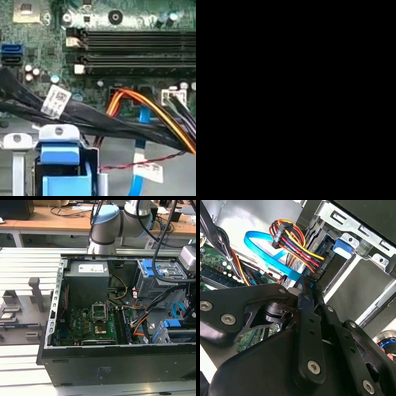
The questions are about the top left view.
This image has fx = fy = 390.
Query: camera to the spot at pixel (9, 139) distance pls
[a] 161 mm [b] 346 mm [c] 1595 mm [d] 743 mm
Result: [a] 161 mm
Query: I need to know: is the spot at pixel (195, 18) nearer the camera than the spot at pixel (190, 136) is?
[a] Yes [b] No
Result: [b] No
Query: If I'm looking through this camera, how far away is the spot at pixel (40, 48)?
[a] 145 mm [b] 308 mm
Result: [b] 308 mm
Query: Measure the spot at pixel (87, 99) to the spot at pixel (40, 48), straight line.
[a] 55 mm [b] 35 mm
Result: [a] 55 mm
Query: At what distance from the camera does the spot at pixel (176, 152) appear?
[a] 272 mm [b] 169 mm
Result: [a] 272 mm
